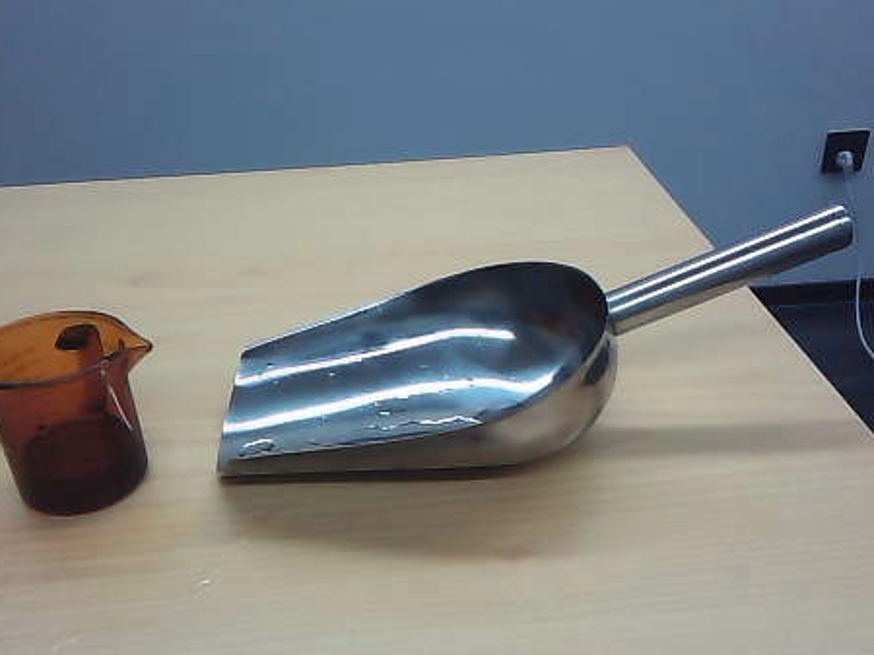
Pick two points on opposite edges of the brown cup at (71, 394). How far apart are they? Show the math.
Real span ~ 7.8 cm
Opposite edges: (27, 317), (127, 493)
Apparent span = sqrt((127 - 27)**2 + (493 - 317)**2) = 202 px
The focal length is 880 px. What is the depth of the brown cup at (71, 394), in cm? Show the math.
Distance = focal length * real span / apparent span = 880 * 7.8 / 202 = 34.0 cm
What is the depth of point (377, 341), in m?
0.39
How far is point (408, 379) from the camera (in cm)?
37.6
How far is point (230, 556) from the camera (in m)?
0.32
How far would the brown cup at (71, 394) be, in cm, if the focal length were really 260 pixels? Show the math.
Distance = focal length * real span / apparent span = 260 * 7.8 / 202 = 10.0 cm
